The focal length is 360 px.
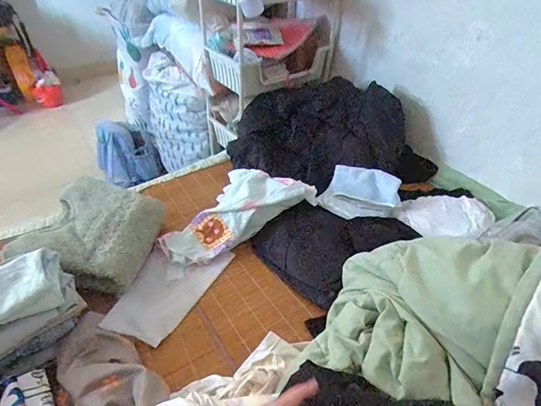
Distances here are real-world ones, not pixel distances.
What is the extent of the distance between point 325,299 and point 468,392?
306 millimetres

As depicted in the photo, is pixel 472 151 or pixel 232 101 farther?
pixel 232 101

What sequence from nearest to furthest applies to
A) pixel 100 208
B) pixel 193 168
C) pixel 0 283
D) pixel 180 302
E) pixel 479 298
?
pixel 479 298
pixel 0 283
pixel 180 302
pixel 100 208
pixel 193 168

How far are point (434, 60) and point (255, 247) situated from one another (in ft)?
2.447

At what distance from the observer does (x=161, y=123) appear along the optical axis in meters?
1.670

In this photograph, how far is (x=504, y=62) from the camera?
925 millimetres

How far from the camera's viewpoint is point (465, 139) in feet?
3.437

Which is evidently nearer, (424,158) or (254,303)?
(254,303)

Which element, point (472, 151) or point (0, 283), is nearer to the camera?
point (0, 283)

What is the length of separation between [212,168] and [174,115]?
518mm

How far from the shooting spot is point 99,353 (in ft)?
2.187

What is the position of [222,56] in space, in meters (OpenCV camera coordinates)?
(-0.167, -0.511, 1.262)

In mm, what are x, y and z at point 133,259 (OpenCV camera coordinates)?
(-313, 128, 826)

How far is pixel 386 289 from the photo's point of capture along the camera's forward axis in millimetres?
637

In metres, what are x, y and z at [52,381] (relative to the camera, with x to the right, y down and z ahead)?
(-0.374, 0.305, 0.619)

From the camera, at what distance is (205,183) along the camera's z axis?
113.4 centimetres

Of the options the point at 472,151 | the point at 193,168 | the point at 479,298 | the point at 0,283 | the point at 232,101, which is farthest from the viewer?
the point at 232,101

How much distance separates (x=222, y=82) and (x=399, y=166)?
0.704 m

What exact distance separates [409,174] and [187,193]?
0.703m

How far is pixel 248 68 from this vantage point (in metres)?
1.176

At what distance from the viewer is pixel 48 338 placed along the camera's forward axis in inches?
25.75

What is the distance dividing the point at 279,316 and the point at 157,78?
1244 millimetres

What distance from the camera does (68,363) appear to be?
0.630 metres
